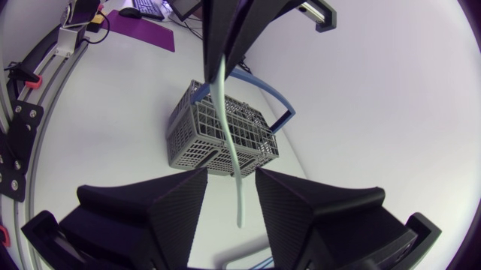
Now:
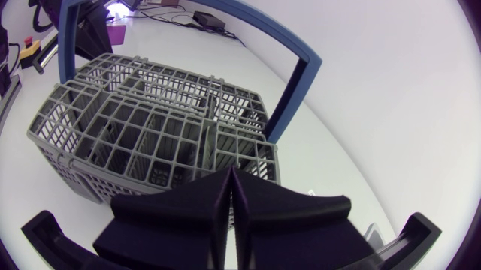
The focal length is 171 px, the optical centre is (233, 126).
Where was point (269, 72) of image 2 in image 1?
[268, 109]
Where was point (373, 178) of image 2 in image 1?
hidden
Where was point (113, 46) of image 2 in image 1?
[168, 52]
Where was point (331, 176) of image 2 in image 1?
hidden
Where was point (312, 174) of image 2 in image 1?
hidden
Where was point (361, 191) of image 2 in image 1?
hidden
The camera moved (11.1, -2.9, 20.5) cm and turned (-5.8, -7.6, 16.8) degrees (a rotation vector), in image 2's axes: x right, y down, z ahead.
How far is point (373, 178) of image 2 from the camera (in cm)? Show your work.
Same point in image 1: hidden, so can't triangulate
Depth ≈ 37.5 cm
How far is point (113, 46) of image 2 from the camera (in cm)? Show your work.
Same point in image 1: (168, 52)
Lens distortion: too large to triangulate
Depth ≈ 38.8 cm
